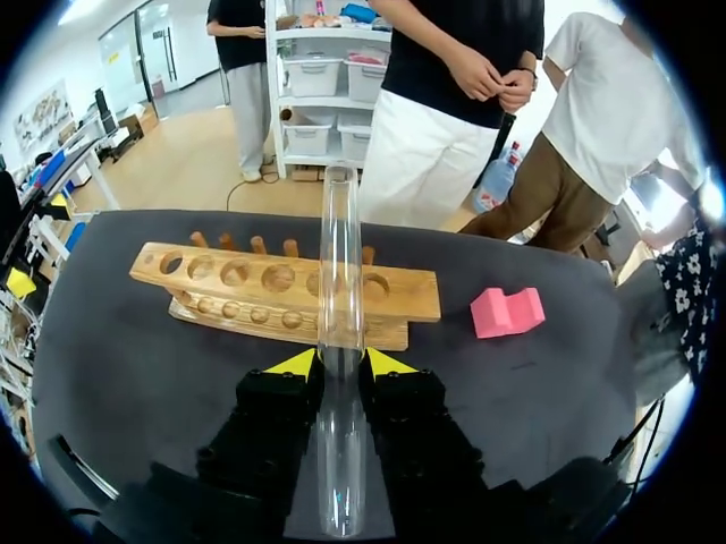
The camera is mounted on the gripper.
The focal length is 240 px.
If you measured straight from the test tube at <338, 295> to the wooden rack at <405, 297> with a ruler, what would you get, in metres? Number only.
0.057
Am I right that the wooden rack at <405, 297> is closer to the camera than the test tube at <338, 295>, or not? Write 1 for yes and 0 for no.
0
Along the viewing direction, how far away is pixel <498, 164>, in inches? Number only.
48.2
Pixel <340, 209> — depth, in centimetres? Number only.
12.6
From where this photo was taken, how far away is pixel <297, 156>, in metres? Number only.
1.397
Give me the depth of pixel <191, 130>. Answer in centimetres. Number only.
203.1
